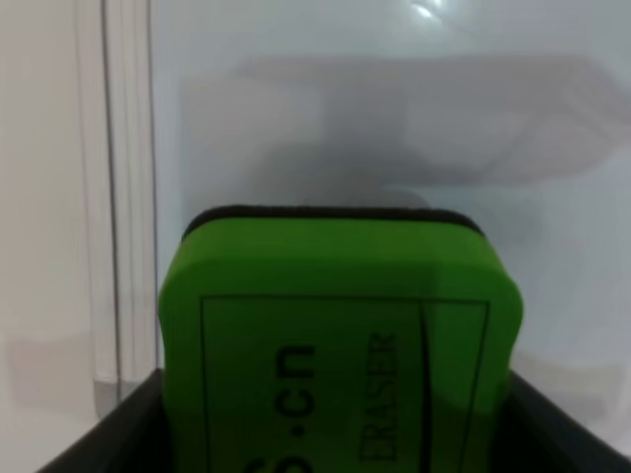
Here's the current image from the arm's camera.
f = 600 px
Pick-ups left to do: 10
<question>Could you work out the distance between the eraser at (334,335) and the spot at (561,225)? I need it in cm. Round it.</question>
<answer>Around 10 cm</answer>
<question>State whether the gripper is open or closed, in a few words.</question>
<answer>Partly open, around an object</answer>
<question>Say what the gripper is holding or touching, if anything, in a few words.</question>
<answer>A green block with printed text</answer>
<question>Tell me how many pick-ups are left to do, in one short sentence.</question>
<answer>There are 10 pick-ups left to do.</answer>
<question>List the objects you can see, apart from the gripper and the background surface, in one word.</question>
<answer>Eraser</answer>
